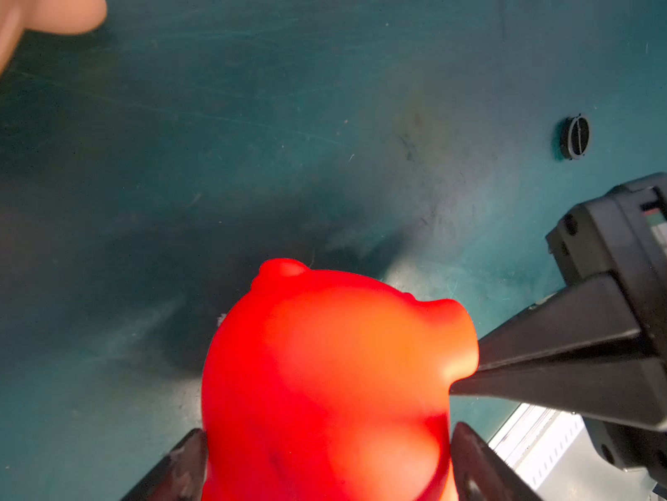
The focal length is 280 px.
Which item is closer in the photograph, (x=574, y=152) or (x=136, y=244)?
(x=136, y=244)

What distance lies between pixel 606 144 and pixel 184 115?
36.8 centimetres

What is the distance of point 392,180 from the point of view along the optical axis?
18.0cm

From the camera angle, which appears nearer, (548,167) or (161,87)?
(161,87)

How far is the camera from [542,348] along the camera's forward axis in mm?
111

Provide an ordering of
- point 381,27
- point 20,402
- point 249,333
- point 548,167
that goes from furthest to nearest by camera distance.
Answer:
1. point 548,167
2. point 381,27
3. point 20,402
4. point 249,333

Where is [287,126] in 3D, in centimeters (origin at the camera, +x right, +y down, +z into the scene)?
(-2.4, -6.0, 14.7)

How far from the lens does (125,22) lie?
0.372 feet

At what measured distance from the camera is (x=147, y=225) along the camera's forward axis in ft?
0.414

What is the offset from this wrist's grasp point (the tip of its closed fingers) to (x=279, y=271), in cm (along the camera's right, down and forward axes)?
(-2.0, -4.6, 1.7)

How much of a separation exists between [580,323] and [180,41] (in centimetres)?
19.5

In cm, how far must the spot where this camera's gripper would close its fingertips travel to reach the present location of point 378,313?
3.7

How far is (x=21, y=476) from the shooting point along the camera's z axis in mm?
119

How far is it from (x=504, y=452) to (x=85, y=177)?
392mm

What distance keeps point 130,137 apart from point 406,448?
0.152 meters

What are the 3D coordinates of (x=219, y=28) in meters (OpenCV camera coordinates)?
(-0.052, -0.093, 0.128)

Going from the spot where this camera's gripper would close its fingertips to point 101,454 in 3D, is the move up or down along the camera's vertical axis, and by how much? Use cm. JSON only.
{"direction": "down", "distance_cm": 4.0}

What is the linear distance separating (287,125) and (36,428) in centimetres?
17.5

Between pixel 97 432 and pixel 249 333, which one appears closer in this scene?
pixel 249 333

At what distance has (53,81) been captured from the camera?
107mm

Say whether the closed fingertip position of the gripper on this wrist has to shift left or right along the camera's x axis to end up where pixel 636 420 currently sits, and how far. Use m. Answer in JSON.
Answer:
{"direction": "right", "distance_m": 0.108}

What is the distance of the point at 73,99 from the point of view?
110 millimetres

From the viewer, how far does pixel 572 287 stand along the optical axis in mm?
113

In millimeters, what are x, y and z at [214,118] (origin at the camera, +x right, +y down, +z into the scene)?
(-56, -57, 132)

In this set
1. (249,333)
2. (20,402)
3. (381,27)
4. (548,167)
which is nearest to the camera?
(249,333)

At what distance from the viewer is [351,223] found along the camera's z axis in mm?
172

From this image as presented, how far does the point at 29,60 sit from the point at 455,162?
22.1 centimetres
